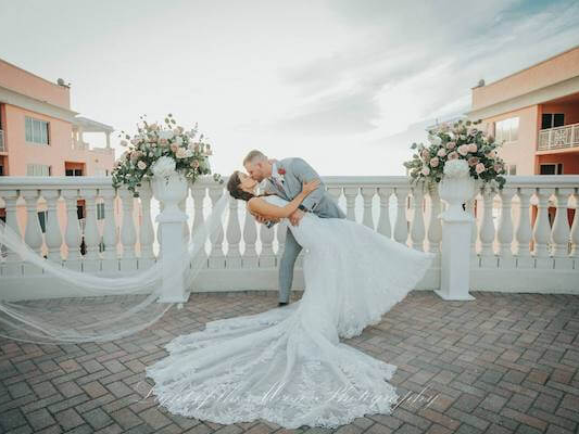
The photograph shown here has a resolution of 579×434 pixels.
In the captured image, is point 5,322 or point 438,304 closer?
point 5,322

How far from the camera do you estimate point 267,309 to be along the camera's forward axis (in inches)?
173

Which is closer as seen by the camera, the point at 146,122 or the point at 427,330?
the point at 427,330

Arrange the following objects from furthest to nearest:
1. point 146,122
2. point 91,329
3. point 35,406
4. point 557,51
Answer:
1. point 557,51
2. point 146,122
3. point 91,329
4. point 35,406

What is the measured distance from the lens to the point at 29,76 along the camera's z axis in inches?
916

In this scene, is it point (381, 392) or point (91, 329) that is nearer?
point (381, 392)

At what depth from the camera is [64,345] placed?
343 centimetres

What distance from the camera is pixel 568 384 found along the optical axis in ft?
9.32

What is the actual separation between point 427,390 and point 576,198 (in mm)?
3935

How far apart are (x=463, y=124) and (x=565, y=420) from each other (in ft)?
11.2

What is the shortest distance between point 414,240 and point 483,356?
216 centimetres

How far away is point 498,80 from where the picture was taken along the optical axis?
26.2m

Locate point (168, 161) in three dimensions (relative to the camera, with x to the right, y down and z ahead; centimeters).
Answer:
(-143, -66, 447)

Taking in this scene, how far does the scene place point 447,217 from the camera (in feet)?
16.3

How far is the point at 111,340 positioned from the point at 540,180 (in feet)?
17.9

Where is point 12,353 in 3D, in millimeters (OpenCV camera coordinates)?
(-2430, 1195, 3272)

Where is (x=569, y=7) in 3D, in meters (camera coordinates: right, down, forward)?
(8.62, -6.47, 11.86)

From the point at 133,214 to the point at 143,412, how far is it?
309cm

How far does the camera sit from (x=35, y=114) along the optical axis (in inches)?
952

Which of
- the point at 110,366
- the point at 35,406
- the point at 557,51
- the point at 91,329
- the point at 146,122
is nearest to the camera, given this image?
the point at 35,406

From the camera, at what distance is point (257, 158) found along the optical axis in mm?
3917

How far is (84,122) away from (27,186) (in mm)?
29713

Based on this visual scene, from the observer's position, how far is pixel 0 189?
181 inches
